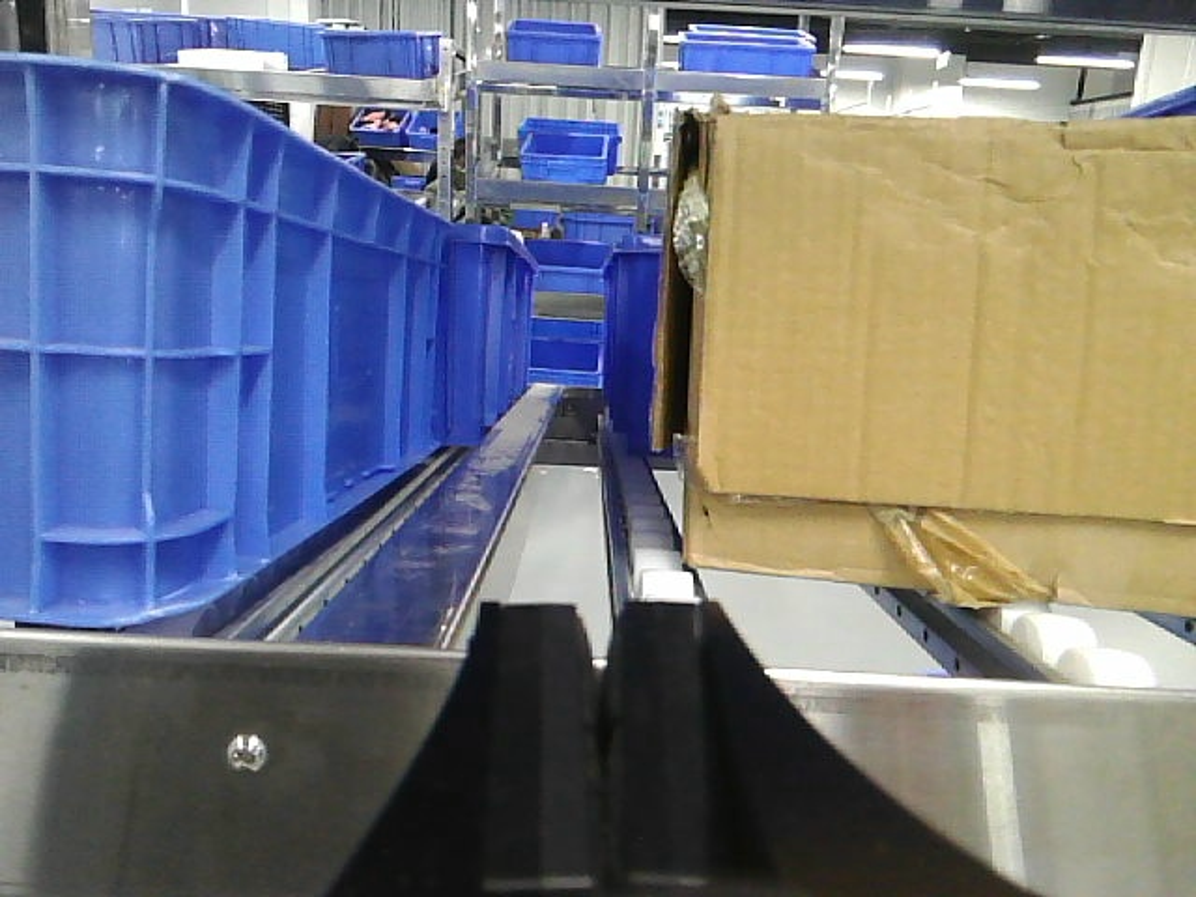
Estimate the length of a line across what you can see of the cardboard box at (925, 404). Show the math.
Real span ≈ 18.6 cm
Edge pixels: (924, 586), (929, 121)
Span in pixels = √((929 - 924)² + (586 - 121)²) = 465 px
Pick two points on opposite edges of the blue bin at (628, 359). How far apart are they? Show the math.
Real span ≈ 16.1 cm
Edge pixels: (624, 435), (635, 236)
Span in pixels = √((635 - 624)² + (435 - 236)²) = 199 px
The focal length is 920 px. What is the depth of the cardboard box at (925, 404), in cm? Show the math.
Distance from the camera = focal length · real span / span in pixels = 920 · 18.6 / 465 = 36.8 cm
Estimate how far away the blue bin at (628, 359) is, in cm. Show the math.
Distance from the camera = focal length · real span / span in pixels = 920 · 16.1 / 199 = 74.4 cm
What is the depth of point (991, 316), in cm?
36.5
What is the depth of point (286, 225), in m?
0.34
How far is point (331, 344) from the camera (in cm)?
41.7
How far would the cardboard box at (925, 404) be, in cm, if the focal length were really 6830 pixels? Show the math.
Distance from the camera = focal length · real span / span in pixels = 6830 · 18.6 / 465 = 273.2 cm
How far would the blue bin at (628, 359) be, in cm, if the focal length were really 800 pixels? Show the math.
Distance from the camera = focal length · real span / span in pixels = 800 · 16.1 / 199 = 64.7 cm
